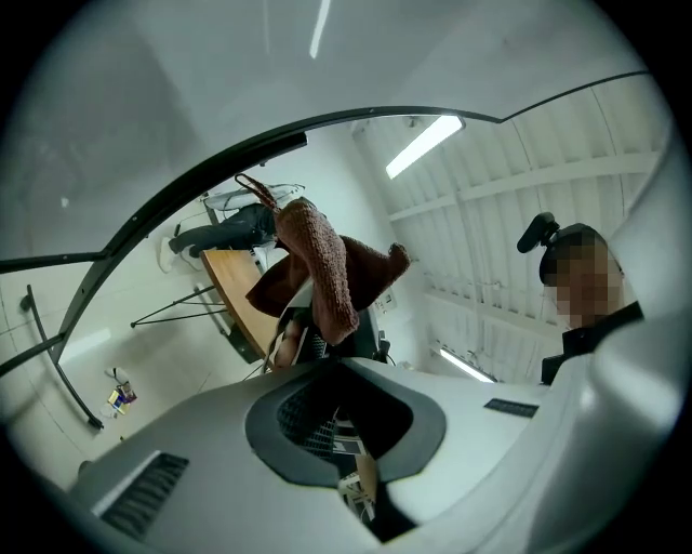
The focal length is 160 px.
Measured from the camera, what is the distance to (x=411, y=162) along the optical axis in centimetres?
151.6

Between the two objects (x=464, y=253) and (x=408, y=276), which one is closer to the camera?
(x=464, y=253)

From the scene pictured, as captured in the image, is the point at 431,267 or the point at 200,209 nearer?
the point at 200,209

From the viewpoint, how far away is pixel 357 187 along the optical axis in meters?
2.529

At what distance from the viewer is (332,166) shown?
2.372m

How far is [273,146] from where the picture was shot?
156 mm

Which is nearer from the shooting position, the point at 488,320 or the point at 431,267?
the point at 488,320

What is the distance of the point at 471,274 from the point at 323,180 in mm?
2531

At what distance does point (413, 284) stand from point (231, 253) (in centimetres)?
282.7

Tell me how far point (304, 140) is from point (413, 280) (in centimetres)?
301.1

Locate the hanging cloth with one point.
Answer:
[325,272]

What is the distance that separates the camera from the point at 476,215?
4.722 feet

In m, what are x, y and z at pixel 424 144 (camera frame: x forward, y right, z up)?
(1.220, 0.783, 1.227)

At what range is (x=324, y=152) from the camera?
2305 mm

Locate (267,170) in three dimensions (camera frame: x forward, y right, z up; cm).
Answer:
(210.0, -112.6, 154.7)

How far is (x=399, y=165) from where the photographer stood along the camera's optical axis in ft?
5.485

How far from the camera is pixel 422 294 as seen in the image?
296.9cm

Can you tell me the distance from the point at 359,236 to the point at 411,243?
3.294ft
